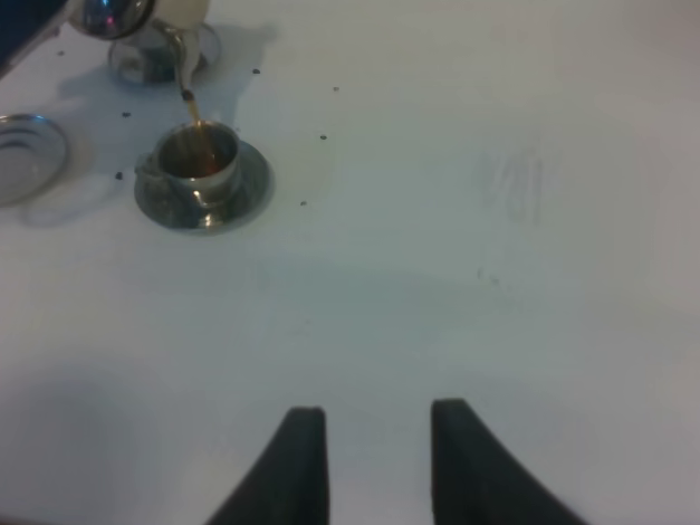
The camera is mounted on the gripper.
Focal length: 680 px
Which is farther from the spot the photo was taken from, the surface at column 135, row 303 or the surface at column 334, row 181?
A. the surface at column 334, row 181
B. the surface at column 135, row 303
Answer: A.
How far from the camera would you say the surface at column 363, row 189 is?
A. 0.315 metres
B. 0.846 metres
C. 1.386 metres
D. 0.516 metres
Answer: D.
Is the surface at column 523, row 154 more than 0.31 metres from where the picture was taken?
A. Yes
B. No
Answer: A.
Is the distance from the camera to the surface at column 394, row 190 smaller than the distance from the camera to the surface at column 230, row 485?
A. No
B. Yes
Answer: A.
I'd like the distance from the camera to the surface at column 54, row 356.
A. 0.293 metres
B. 0.429 metres
Answer: B.
